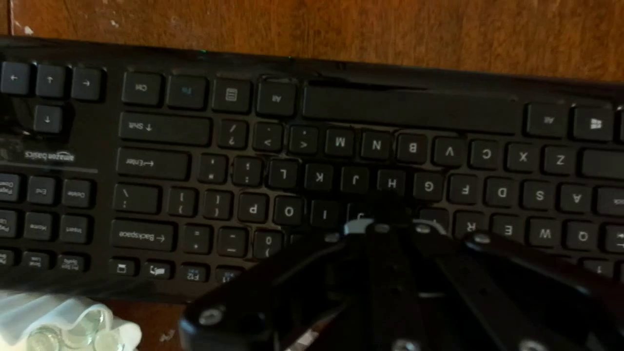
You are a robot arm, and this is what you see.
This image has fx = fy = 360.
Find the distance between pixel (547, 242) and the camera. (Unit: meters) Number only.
0.18
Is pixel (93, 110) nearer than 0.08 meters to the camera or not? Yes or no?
no
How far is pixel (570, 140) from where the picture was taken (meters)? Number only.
0.19
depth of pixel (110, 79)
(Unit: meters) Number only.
0.19
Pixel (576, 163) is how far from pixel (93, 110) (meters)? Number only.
0.26
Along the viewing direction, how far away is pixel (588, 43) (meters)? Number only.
0.20
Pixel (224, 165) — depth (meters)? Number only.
0.19
